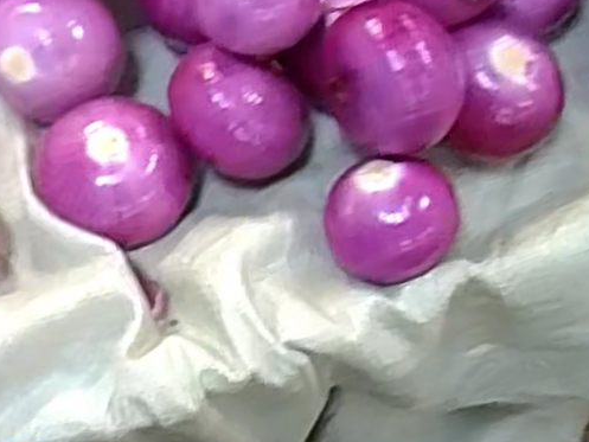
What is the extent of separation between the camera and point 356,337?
487 mm

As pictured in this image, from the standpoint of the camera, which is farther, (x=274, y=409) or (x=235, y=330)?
(x=274, y=409)

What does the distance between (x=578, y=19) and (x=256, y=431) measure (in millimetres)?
346

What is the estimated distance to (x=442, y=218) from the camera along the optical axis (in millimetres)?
508

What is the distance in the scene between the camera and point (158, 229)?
0.542 meters

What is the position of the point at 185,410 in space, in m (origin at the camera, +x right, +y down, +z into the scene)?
(-0.059, 0.102, 0.479)

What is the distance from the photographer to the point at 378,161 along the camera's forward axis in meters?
0.506

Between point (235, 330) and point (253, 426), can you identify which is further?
point (253, 426)

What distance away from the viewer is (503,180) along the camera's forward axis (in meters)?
0.565

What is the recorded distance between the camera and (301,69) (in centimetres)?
54.7

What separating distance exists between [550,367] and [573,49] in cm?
21.8

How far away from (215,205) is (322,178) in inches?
2.75

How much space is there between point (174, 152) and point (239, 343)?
13.1 centimetres

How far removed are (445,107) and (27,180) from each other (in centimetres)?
25.4

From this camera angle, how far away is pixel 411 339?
1.670 ft

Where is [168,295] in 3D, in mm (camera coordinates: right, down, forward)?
(-75, 44, 532)

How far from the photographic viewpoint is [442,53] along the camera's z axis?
1.554 ft

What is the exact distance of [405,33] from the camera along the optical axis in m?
0.461

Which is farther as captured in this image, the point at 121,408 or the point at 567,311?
the point at 567,311

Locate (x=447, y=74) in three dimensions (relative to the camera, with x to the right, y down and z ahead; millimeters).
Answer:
(80, -77, 474)

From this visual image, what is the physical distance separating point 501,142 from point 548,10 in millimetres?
99
